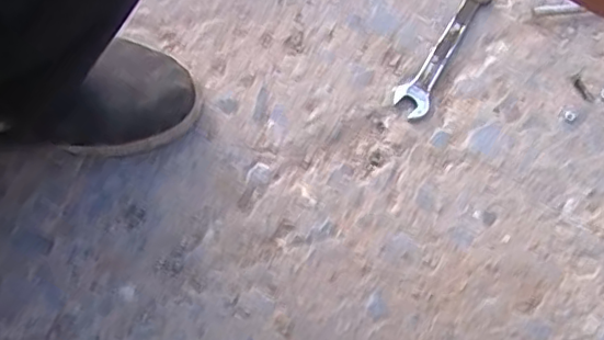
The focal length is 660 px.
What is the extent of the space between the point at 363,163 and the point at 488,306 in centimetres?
16.6

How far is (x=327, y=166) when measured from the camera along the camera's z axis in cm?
59.9

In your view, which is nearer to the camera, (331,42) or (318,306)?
(318,306)

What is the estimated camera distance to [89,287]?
0.579m

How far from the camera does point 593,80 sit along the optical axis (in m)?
0.599

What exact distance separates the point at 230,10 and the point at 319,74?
4.12 inches

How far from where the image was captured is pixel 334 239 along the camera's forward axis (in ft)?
1.895

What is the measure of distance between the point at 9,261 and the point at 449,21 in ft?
1.453

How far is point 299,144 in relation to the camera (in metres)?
0.606

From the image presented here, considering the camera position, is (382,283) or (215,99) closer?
(382,283)

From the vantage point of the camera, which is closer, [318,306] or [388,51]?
[318,306]

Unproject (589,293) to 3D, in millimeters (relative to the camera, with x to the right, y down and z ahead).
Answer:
(246, 106, 542)

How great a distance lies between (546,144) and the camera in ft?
1.926

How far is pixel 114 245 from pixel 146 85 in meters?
0.139

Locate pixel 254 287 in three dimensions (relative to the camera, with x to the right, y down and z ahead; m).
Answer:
(-0.038, 0.100, 0.568)

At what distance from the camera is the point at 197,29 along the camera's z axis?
2.104 feet

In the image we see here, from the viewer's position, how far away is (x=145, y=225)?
592 mm

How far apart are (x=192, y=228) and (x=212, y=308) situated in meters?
0.072

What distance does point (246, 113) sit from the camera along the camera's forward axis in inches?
24.30

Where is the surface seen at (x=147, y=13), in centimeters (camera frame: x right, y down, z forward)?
(-14.3, -14.7, 65.0)

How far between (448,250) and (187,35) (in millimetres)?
313
